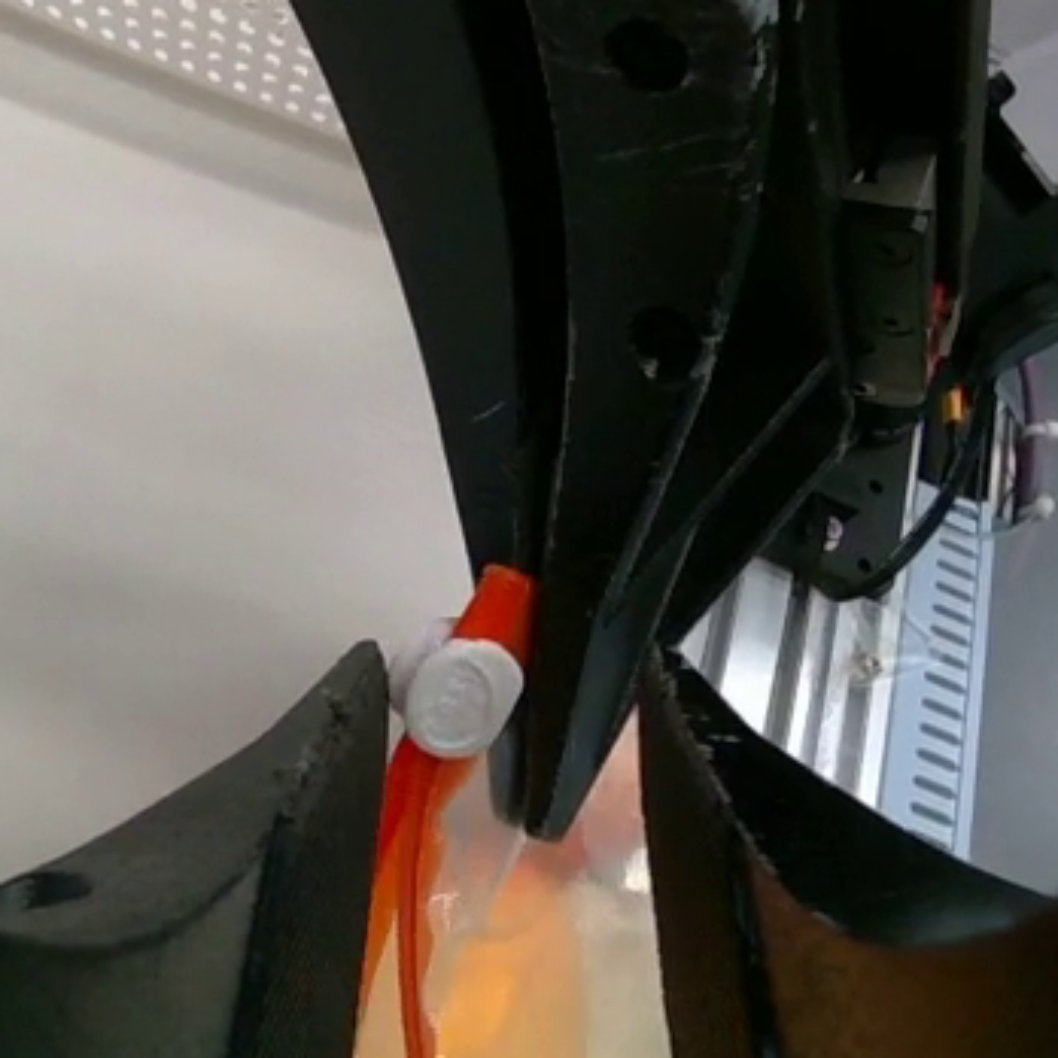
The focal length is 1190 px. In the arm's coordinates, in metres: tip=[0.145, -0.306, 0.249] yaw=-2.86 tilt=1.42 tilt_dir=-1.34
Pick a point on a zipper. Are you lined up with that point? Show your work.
Zipper: pixel (460, 694)
Going straight down, the gripper lands at: (499, 684)
Gap right in the image ~ -0.005 m
Gap up in the image ~ -0.002 m
Image right, in the arm's axes = (cos(yaw), sin(yaw)) = (cos(-2.86), sin(-2.86)) = (-0.961, -0.278)
Image up, in the arm's axes = (-sin(yaw), cos(yaw)) = (0.278, -0.961)
Move = gap right * image right + gap up * image up = -0.005 * (-0.961, -0.278) + (-0.002) * (0.278, -0.961) = (0.004, 0.003) m
Goal = tip + move = (0.145, -0.306) + (0.004, 0.003) = (0.149, -0.303) m
Length of the move = sqrt(0.004**2 + 0.003**2) = 0.005 m
Lined up (within 0.02 m)? 0.005 < 0.02, so yes
